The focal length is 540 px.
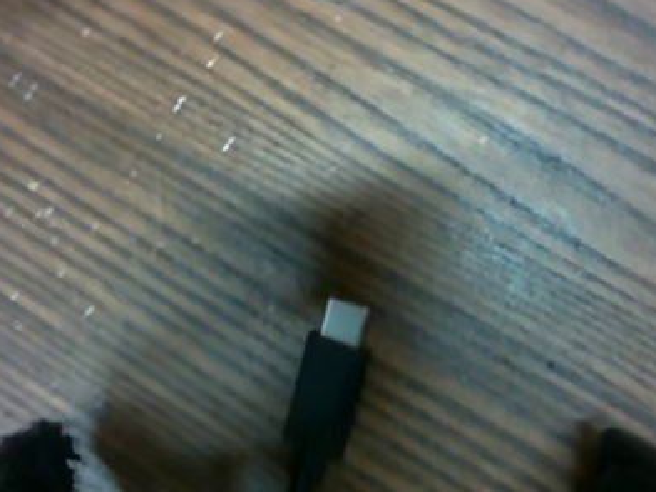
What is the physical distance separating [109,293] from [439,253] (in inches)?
2.55

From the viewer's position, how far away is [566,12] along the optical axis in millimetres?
102

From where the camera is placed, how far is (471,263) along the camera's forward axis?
0.102m

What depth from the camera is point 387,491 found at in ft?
0.333

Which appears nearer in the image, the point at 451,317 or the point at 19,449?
the point at 19,449

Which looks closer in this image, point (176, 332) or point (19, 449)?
point (19, 449)

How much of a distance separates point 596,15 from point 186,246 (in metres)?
0.090

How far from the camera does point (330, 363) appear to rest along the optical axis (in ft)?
0.324

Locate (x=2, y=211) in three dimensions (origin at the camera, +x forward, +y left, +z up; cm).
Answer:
(11.0, 6.6, 0.7)

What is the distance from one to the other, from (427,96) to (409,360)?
5.0 centimetres

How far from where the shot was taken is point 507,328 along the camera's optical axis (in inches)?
3.97

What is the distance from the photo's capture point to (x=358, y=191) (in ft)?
0.342

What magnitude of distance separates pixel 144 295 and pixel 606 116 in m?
0.095

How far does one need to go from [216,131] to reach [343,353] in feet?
0.163

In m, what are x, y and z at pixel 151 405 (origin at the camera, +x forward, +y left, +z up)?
(0.106, 0.034, -0.031)

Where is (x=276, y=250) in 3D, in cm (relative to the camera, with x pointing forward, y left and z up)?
(10.5, 1.0, -0.1)

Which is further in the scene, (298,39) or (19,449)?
(298,39)

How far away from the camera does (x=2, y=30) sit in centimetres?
11.2

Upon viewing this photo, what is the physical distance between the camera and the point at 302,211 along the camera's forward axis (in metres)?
0.105

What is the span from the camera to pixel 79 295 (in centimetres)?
10.8
